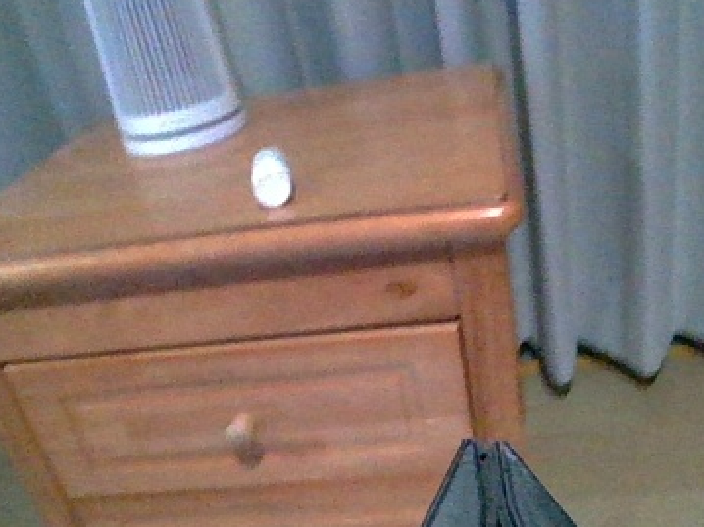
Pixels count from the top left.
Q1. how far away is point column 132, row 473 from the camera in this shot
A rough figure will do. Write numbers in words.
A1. seventy centimetres

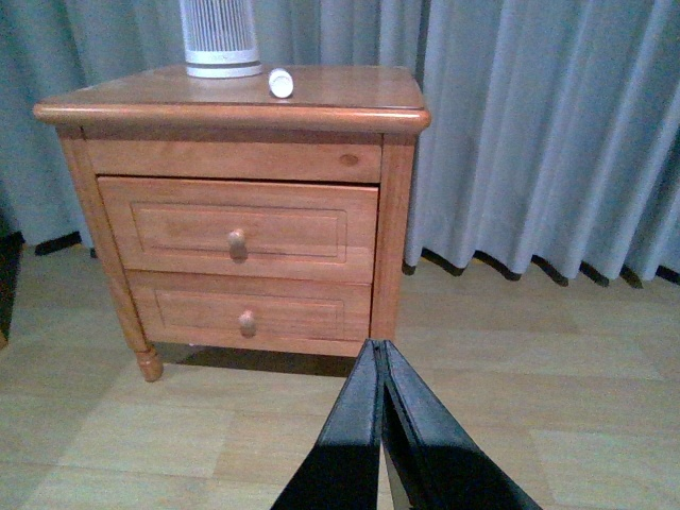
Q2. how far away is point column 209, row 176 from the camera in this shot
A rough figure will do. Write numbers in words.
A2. fifty-six centimetres

